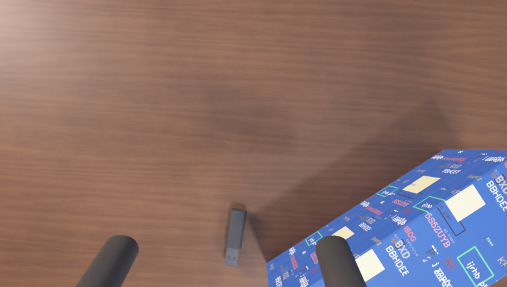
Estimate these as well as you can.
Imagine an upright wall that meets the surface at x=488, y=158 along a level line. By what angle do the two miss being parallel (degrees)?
0

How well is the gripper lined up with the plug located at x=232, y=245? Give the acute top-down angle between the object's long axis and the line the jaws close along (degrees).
81

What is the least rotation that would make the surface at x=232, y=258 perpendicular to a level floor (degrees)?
90

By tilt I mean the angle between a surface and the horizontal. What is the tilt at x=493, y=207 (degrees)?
0

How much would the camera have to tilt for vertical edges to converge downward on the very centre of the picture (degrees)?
1

